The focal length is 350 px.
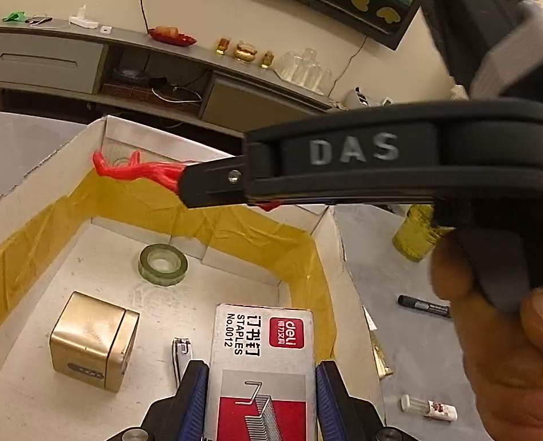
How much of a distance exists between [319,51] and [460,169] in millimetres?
1913

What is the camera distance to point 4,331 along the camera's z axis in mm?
186

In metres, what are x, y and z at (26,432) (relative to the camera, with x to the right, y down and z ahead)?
(-0.162, 0.131, 0.157)

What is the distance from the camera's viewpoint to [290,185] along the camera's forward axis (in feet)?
0.282

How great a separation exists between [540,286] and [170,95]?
1644 mm

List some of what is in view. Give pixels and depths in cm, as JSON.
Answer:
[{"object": "flat staple box", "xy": [262, 401], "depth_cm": 10.4}]

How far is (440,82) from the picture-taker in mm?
1900

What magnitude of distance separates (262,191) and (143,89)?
158.4cm

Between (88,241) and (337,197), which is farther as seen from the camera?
(88,241)

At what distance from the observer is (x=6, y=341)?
0.617ft

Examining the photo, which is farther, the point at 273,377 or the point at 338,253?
the point at 338,253

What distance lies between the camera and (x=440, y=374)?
37.6 centimetres

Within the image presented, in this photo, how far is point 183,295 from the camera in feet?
1.038

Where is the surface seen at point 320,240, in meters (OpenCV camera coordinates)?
(0.044, 0.018, 0.311)

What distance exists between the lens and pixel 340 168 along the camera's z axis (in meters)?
0.079

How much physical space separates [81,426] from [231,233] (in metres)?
0.221

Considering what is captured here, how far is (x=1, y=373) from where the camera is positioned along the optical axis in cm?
17.8

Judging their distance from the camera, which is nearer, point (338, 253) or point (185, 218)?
point (338, 253)
